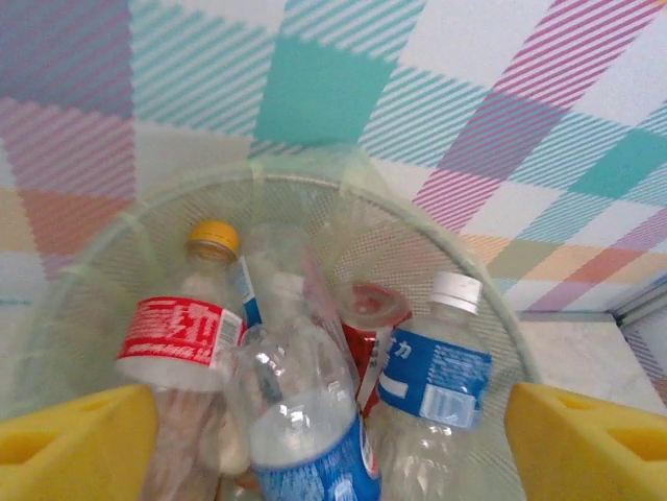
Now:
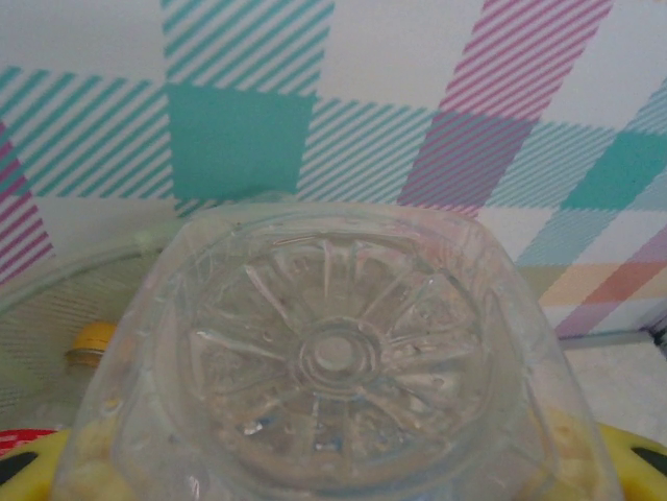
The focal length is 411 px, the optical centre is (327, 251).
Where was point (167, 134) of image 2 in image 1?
[264, 79]
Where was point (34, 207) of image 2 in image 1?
[131, 129]
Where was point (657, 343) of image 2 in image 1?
[618, 325]
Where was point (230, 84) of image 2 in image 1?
[331, 42]
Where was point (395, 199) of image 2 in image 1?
[436, 164]
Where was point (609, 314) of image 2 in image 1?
[583, 294]
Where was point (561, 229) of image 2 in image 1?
[563, 210]
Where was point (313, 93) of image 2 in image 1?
[395, 60]
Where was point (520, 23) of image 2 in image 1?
[577, 23]
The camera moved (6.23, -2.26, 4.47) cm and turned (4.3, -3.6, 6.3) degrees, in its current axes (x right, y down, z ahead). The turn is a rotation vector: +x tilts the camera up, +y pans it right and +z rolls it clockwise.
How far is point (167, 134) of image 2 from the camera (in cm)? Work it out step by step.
Same point in image 1: (264, 79)
Lens distortion: small
Corrected for the turn = (264, 79) rotated by (-4.3, 3.6, -6.3) degrees = (275, 122)
Disparity in x = 275 - 167 = 108 px
Pixels from centre = 275 - 327 = -52 px
Depth = (focal length · move right - pixels from centre · move ahead) / disparity = (411 · 6.23 - (-52) · 4.47) / 108 = (2560.53 - (-232.44)) / 108 = 2792.97 / 108 = 25.9 cm
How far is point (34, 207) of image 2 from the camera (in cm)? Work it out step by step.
Same point in image 1: (131, 129)
Lens distortion: small
Corrected for the turn = (131, 129) rotated by (-4.3, 3.6, -6.3) degrees = (155, 184)
Disparity in x = 155 - 34 = 121 px
Pixels from centre = 155 - 327 = -172 px
Depth = (focal length · move right - pixels from centre · move ahead) / disparity = (411 · 6.23 - (-172) · 4.47) / 121 = (2560.53 - (-768.84)) / 121 = 3329.37 / 121 = 27.5 cm
